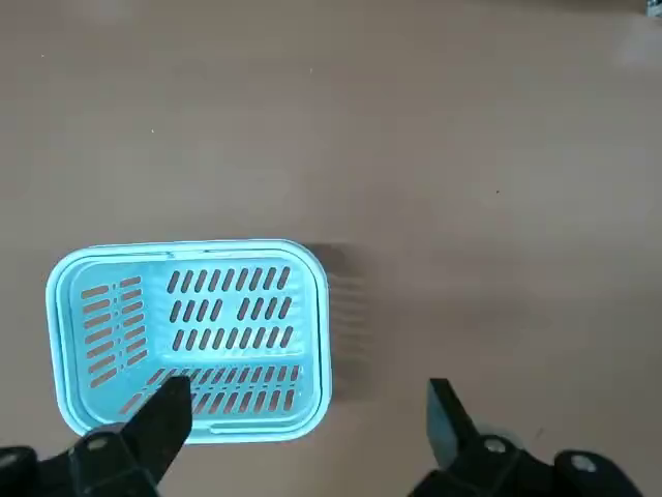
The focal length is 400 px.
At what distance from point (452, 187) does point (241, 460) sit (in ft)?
1.82

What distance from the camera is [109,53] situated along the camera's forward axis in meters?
0.60

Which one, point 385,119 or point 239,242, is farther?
point 385,119

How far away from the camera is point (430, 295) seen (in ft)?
2.06

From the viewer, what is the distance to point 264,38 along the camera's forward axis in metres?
0.60

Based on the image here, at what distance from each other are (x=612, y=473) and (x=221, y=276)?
592 mm

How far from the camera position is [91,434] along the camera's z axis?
9.9cm

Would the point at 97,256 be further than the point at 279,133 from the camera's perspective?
No

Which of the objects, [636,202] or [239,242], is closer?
[239,242]

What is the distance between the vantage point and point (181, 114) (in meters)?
0.61

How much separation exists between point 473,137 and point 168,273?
0.52 metres

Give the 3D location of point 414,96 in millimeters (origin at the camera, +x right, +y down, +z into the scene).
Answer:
(122, -236, 600)

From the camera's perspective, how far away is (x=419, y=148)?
60.8 cm

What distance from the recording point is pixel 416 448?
0.65 metres

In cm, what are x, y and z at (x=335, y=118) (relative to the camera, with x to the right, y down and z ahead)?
(0.4, -20.5, 60.6)

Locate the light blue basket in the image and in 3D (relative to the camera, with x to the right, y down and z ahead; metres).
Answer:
[321,312], at (-0.013, 0.065, 0.452)

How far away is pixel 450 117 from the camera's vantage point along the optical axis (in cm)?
60.2

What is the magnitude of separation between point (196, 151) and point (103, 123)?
0.15 metres
